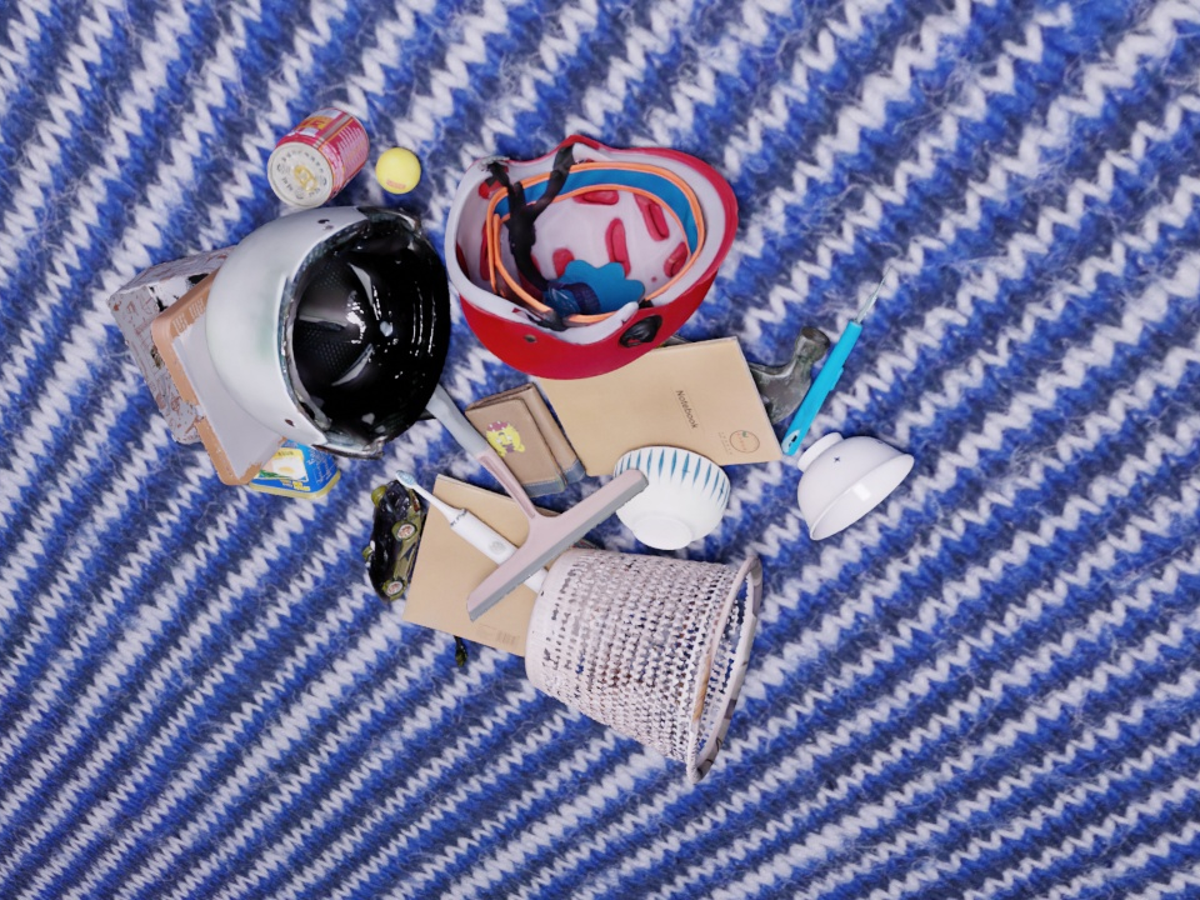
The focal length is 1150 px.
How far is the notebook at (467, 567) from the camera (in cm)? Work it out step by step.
Edges: (497, 492), (462, 638)
Physical span ≈ 16.5 cm
Apparent span = √((497 - 462)² + (638 - 492)²) = 150 px
Depth = focal length · physical span / apparent span = 1150 · 16.5 / 150 = 126.5 cm
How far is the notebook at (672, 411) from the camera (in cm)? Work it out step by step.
Edges: (563, 427), (760, 397)
Physical span ≈ 19.1 cm
Apparent span = √((760 - 563)² + (427 - 397)²) = 199 px
Depth = focal length · physical span / apparent span = 1150 · 19.1 / 199 = 110.4 cm
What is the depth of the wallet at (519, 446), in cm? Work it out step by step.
Edges: (496, 393), (558, 493)
Physical span ≈ 11.9 cm
Apparent span = √((558 - 496)² + (493 - 393)²) = 118 px
Depth = focal length · physical span / apparent span = 1150 · 11.9 / 118 = 116.0 cm
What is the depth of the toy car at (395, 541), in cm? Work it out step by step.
Edges: (400, 483), (386, 602)
Physical span ≈ 13.4 cm
Apparent span = √((400 - 386)² + (602 - 483)²) = 120 px
Depth = focal length · physical span / apparent span = 1150 · 13.4 / 120 = 128.4 cm
